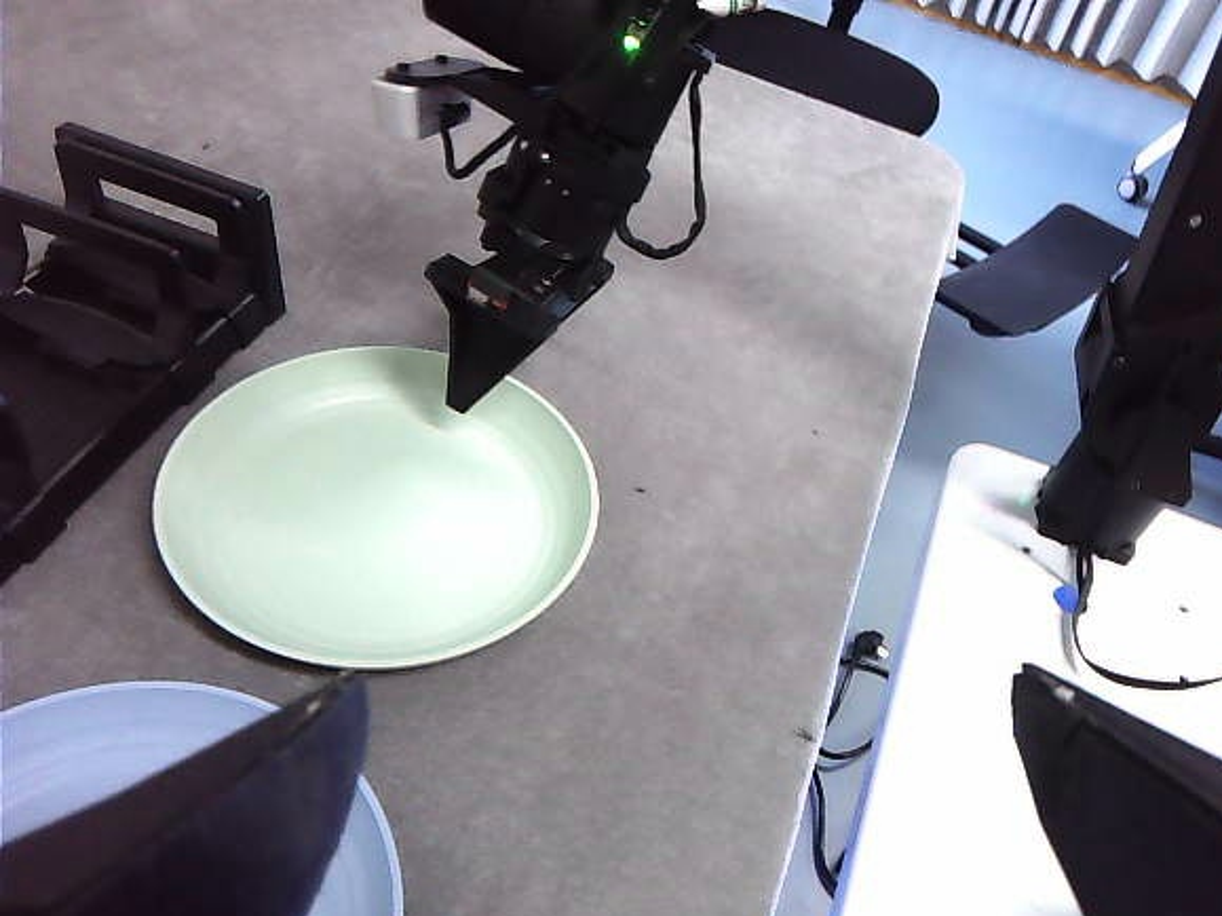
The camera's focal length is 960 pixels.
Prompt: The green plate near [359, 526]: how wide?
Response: 20 centimeters

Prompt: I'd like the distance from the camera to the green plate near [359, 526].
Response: 47 centimeters

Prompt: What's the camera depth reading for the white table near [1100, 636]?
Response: 52 centimeters

